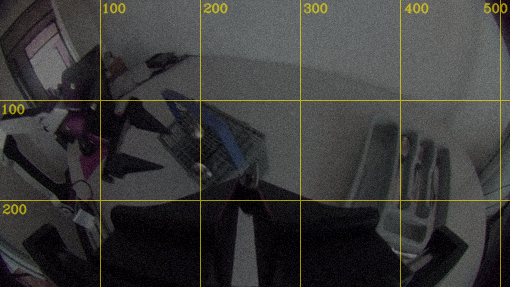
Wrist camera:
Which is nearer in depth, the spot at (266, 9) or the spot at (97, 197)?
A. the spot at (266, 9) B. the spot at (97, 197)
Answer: B
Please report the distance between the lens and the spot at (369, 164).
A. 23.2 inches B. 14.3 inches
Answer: B
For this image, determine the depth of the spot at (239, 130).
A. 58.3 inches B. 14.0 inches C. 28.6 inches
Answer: B
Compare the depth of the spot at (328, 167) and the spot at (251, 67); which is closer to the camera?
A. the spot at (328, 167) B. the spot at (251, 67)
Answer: A
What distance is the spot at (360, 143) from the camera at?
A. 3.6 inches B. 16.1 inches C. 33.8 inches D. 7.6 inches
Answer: B
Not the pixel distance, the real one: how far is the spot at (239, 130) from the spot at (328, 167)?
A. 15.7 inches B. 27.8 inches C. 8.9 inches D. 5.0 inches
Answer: C
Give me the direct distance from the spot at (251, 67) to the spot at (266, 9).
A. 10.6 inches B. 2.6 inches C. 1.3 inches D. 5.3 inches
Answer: A
